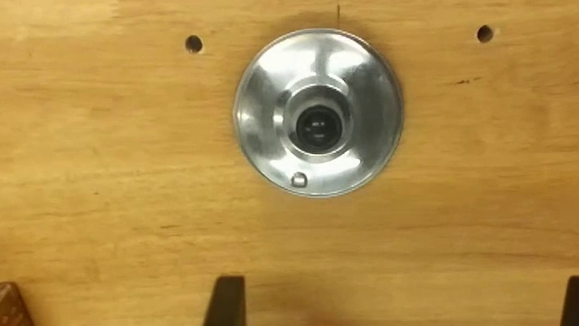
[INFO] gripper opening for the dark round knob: 1 in
